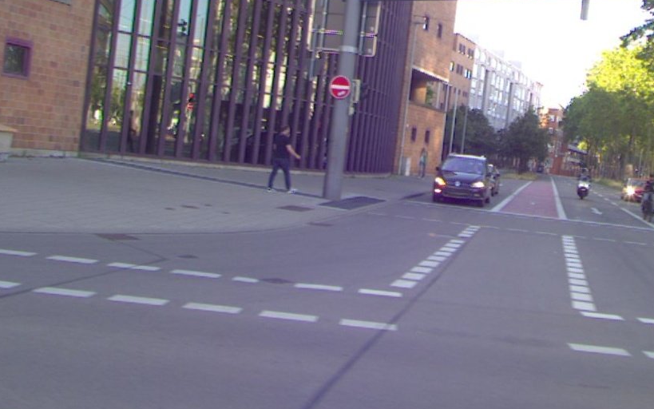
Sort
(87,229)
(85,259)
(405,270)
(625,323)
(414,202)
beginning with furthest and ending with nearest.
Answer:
(414,202) → (87,229) → (405,270) → (85,259) → (625,323)

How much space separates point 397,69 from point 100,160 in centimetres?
1755

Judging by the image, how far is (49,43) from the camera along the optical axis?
23.0 meters

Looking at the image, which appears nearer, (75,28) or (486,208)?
(75,28)

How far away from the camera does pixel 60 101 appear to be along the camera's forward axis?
2363cm

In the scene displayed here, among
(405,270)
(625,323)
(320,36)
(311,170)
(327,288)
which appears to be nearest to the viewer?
(625,323)

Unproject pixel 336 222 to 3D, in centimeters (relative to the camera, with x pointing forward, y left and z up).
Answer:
(1764, -26, -38)

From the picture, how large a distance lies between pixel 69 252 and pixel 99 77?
739 inches

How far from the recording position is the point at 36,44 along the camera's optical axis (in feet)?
74.3

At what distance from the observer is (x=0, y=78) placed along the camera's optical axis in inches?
860

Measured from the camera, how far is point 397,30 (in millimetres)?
37224

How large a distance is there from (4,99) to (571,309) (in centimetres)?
1760

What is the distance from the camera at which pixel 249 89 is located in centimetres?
2819

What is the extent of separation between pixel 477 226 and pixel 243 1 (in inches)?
500

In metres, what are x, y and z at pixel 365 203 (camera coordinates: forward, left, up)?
(23.66, -1.20, 0.05)

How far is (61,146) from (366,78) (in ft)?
46.5

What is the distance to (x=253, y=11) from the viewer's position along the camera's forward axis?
1102 inches

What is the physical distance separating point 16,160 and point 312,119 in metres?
11.6

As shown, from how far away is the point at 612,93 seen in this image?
67.0 metres

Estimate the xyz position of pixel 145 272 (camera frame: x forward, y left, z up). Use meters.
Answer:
(9.35, 2.01, -0.74)

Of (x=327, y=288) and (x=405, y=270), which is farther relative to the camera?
(x=405, y=270)

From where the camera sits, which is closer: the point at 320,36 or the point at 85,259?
the point at 85,259

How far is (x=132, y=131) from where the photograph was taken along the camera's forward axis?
27.8m
